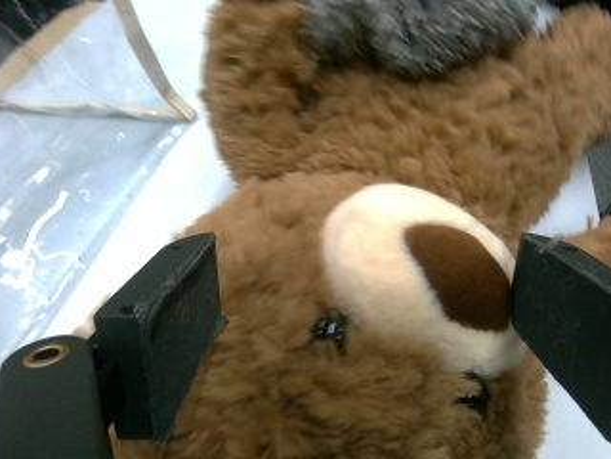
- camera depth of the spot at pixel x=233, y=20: 6.7 inches
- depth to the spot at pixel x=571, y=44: 6.1 inches
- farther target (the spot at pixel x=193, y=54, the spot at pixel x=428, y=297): the spot at pixel x=193, y=54
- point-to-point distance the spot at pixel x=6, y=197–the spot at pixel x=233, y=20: 9.8 inches
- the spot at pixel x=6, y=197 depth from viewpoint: 12.5 inches
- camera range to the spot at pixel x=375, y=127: 6.3 inches
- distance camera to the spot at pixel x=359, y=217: 5.0 inches
